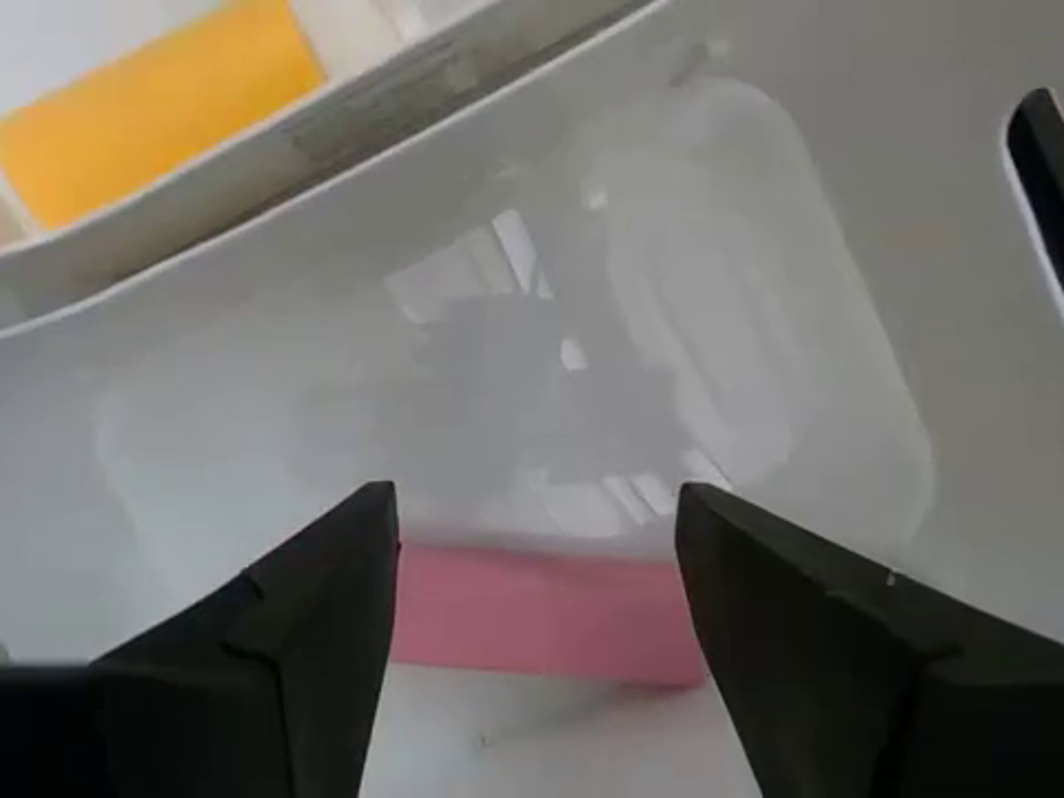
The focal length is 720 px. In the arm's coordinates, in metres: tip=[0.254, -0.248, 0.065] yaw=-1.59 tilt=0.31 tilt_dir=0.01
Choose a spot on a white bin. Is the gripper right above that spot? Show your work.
White bin: pixel (484, 377)
Going straight down, the gripper lands at: (506, 465)
Error right in the picture ≈ -0.005 m
Error up in the picture ≈ 0.021 m
Picture right, in the arm's axes = (cos(yaw), sin(yaw)) = (cos(-1.59), sin(-1.59)) = (-0.019, -1.000)
Picture up, in the arm's axes = (-sin(yaw), cos(yaw)) = (1.000, -0.019)
Move = error right × picture right + error up × picture up = -0.005 × (-0.019, -1.000) + 0.021 × (1.000, -0.019) = (0.021, 0.005) m
New position = tip + move = (0.254, -0.248) + (0.021, 0.005) = (0.275, -0.243) m
Distance to move = √(0.021² + 0.005²) = 0.022 m
Lined up (within 0.02 m)? 0.022 ≥ 0.02, so no
